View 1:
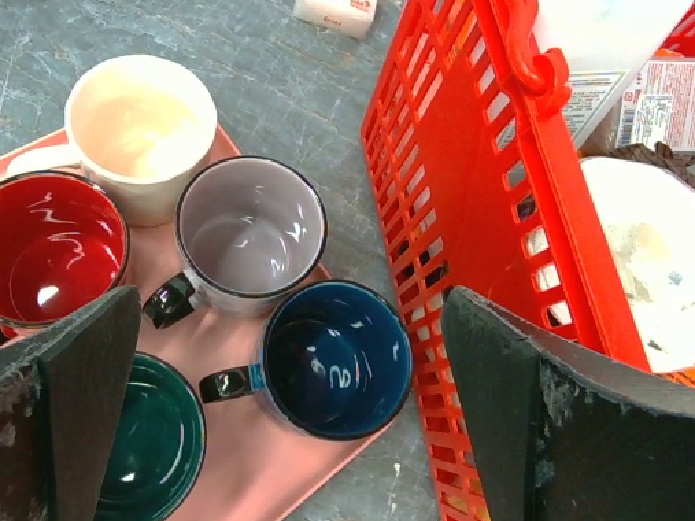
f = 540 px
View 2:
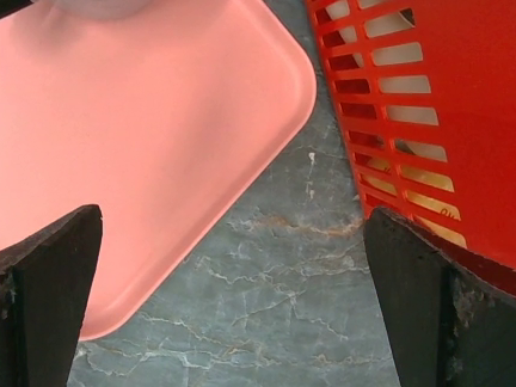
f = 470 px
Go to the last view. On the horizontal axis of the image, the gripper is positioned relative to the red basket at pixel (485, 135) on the left.
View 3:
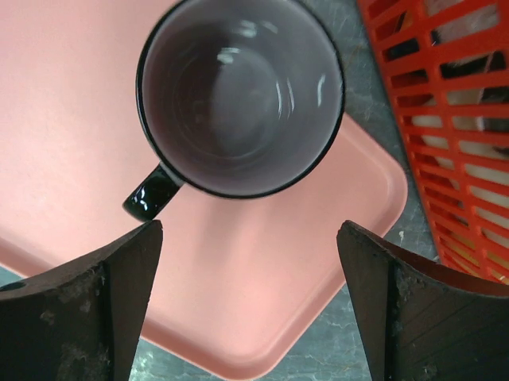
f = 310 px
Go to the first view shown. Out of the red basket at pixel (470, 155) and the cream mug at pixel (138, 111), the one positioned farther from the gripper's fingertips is the cream mug.
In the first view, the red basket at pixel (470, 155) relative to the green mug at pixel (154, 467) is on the right.
